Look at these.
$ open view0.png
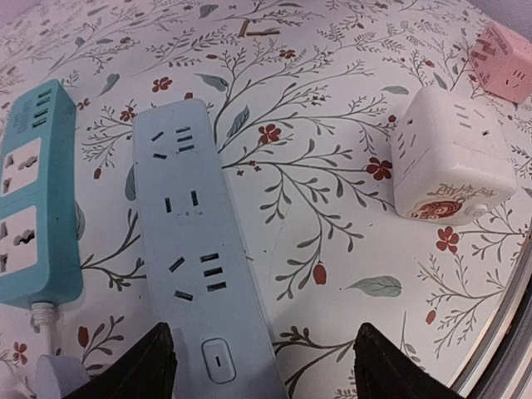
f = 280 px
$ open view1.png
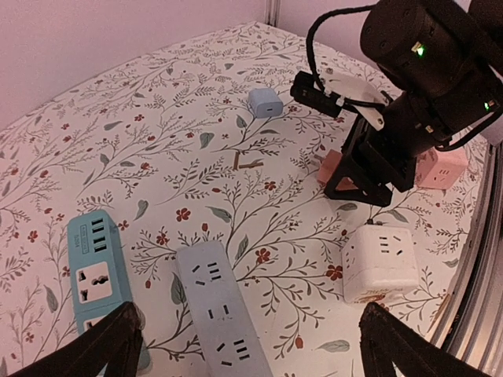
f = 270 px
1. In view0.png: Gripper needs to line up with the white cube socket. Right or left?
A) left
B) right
B
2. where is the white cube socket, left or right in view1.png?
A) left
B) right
B
